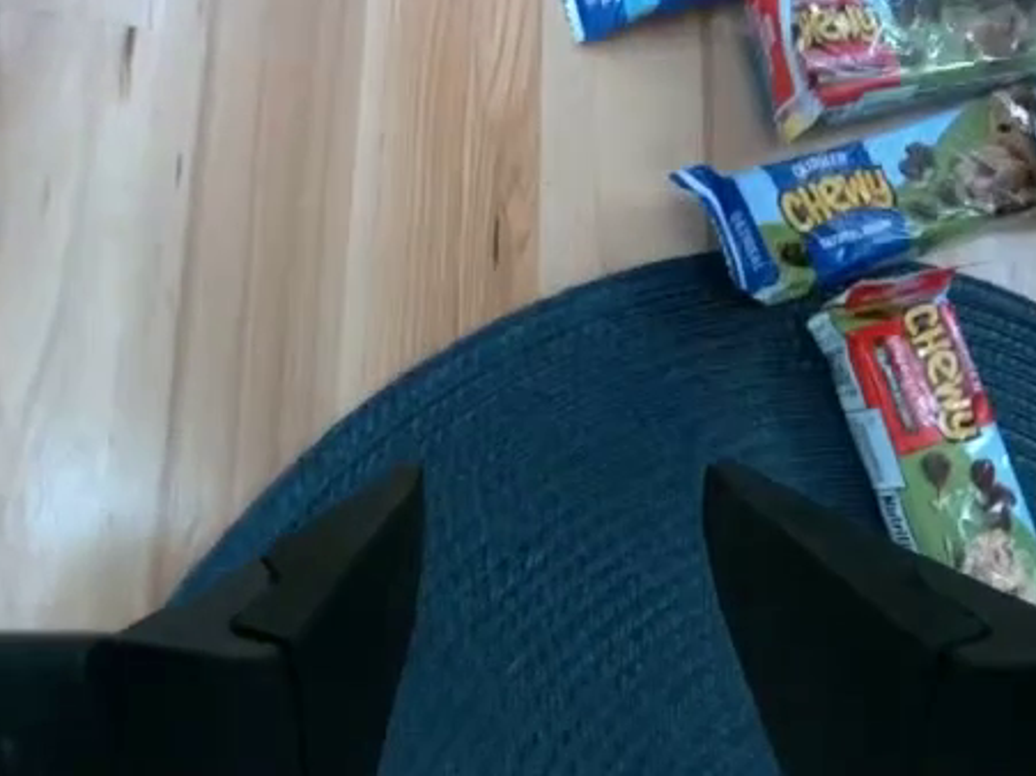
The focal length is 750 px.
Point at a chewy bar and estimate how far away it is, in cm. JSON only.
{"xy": [887, 329], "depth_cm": 17.3}
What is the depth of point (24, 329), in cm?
14.6
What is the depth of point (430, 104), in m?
0.176
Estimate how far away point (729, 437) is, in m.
0.174
